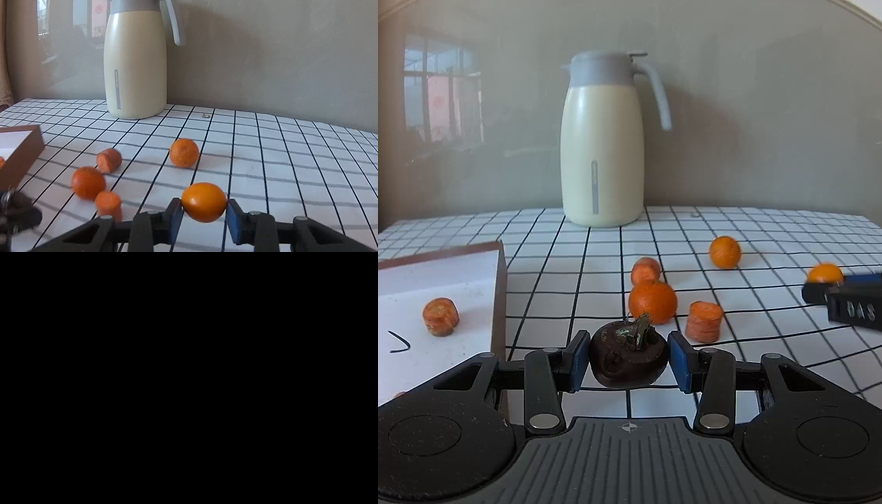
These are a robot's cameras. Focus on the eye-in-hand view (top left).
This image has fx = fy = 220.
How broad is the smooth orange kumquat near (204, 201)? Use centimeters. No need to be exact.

3 cm

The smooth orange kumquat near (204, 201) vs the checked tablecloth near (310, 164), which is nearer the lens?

the smooth orange kumquat

